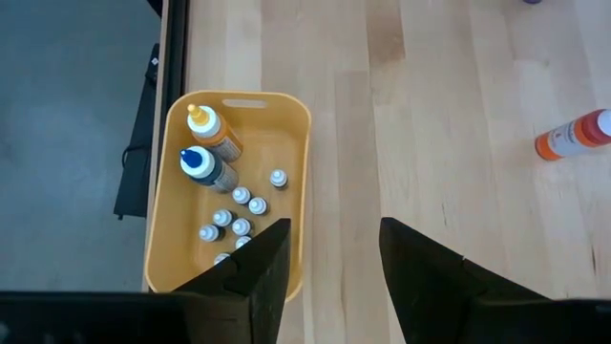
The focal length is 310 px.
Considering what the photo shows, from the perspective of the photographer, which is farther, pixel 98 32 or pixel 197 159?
pixel 98 32

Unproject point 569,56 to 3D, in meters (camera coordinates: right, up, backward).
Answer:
(0.342, 0.155, -0.400)

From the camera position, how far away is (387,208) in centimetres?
36.3

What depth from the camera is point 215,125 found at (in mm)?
288

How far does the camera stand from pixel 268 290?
7.1 centimetres

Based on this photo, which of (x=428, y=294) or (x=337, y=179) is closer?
(x=428, y=294)

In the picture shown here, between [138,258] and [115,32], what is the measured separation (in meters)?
1.00

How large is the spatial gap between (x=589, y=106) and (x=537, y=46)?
0.10 metres

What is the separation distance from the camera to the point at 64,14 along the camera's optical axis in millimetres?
1398

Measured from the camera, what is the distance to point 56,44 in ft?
4.48

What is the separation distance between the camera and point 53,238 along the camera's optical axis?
1.18 meters

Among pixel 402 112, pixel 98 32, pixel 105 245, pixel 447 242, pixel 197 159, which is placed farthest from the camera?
pixel 98 32

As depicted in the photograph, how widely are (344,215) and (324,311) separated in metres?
0.11

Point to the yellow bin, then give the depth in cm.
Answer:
(297,143), 36.9 cm

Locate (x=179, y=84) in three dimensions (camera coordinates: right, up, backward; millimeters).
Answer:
(-162, 113, -384)

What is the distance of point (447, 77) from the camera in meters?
0.40

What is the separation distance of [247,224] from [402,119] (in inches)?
8.89

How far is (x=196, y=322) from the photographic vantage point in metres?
0.04
